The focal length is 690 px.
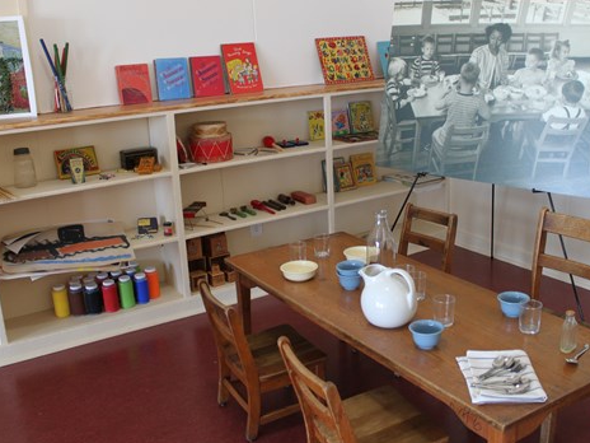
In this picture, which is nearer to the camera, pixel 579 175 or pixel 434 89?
pixel 579 175

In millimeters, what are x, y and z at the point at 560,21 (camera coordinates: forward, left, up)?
(3365, -1316, 995)

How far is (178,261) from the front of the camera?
4.02m

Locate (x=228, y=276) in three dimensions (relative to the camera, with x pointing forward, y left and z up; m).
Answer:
(4.26, 0.41, -0.34)

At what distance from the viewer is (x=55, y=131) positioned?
3.81 meters

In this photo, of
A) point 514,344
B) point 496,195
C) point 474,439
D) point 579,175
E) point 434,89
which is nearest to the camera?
point 514,344

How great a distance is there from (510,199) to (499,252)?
39 cm

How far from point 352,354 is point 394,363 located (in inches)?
53.2

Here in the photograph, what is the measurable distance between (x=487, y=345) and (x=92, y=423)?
5.91ft

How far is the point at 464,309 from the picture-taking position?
7.88 ft

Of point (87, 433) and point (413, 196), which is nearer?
point (87, 433)

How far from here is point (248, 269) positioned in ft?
9.66

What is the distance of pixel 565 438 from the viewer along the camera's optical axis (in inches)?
106

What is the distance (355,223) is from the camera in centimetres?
495

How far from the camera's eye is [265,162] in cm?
449

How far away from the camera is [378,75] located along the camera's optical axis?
4807 millimetres

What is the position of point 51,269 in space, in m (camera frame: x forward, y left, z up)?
(3.53, 1.22, -0.24)

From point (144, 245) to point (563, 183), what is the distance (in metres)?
2.23

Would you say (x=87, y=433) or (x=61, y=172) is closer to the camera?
(x=87, y=433)

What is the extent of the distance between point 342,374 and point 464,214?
209cm

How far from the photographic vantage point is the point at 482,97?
12.1ft

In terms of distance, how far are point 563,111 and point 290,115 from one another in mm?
1816

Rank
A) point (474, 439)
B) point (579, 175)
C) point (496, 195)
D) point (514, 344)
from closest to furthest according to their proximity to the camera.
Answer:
point (514, 344) → point (474, 439) → point (579, 175) → point (496, 195)
